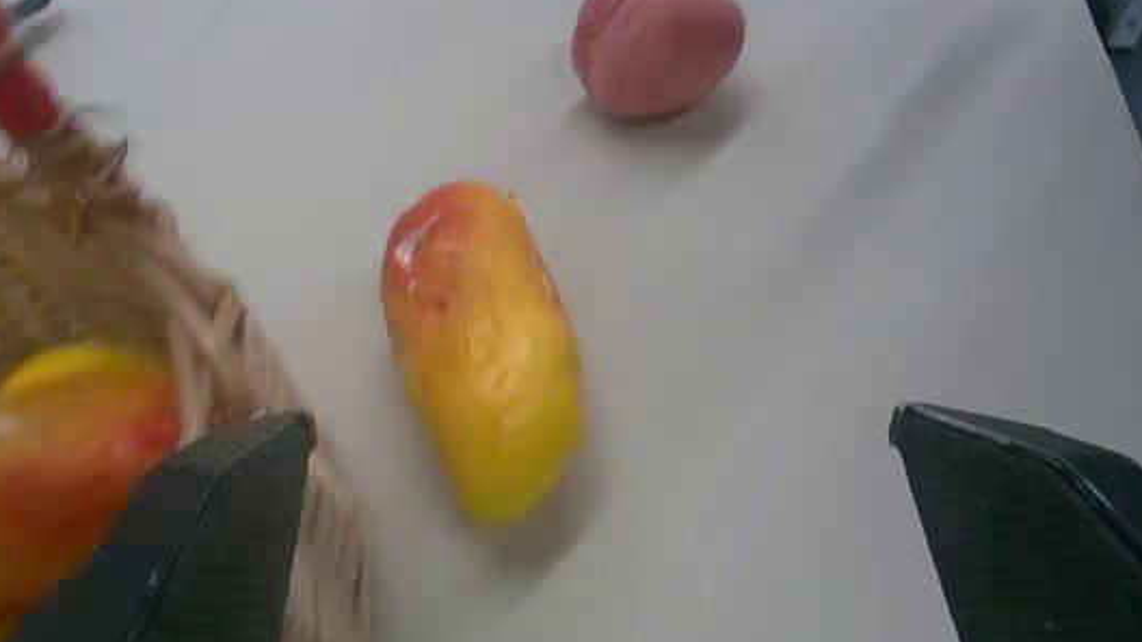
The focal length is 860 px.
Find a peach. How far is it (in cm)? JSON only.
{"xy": [656, 33], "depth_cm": 30.8}
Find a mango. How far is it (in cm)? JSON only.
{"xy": [481, 346], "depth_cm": 22.9}
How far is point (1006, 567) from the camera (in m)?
0.08
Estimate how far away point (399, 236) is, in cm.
26.4
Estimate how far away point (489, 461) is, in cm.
21.9
